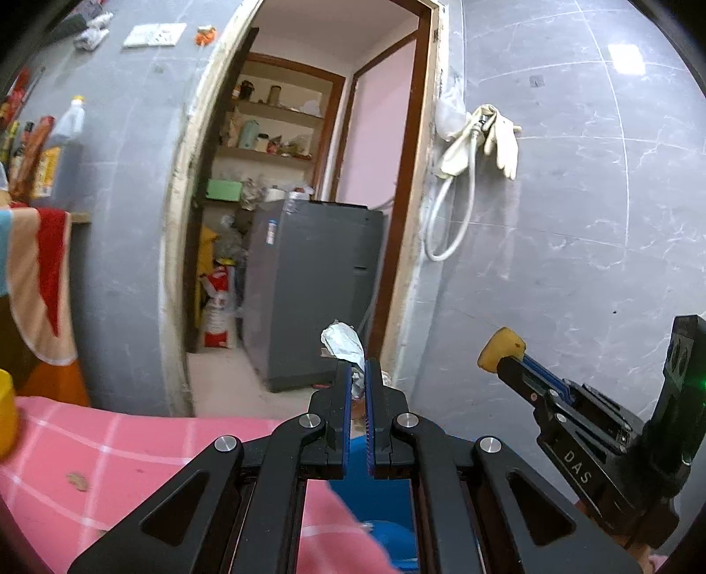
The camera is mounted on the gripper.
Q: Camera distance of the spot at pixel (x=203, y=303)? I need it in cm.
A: I'd estimate 138.8 centimeters.
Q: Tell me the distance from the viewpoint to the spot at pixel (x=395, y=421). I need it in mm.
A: Somewhere near 78 millimeters.
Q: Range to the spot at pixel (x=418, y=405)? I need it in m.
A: Its depth is about 0.956 meters.
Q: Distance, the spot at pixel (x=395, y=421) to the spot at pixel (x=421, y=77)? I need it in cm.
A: Somewhere around 114.0 centimeters.
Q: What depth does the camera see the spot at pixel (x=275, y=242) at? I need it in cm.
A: About 100.9 centimeters from the camera.
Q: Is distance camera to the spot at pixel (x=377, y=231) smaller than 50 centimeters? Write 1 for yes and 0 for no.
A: 0
